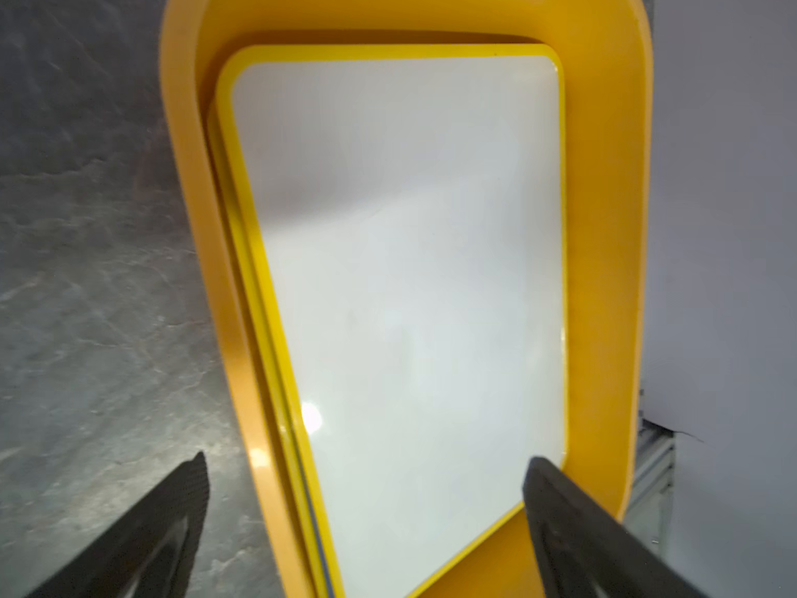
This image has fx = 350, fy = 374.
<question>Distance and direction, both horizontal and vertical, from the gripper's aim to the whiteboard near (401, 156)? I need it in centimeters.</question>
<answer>2.2 centimetres to the right; 6.4 centimetres up</answer>
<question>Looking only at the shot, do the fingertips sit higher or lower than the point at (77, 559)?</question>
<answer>Higher</answer>
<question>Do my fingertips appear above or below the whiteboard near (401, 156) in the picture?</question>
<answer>Below</answer>
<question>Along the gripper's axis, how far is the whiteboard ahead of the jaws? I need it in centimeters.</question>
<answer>About 10.4 centimetres</answer>
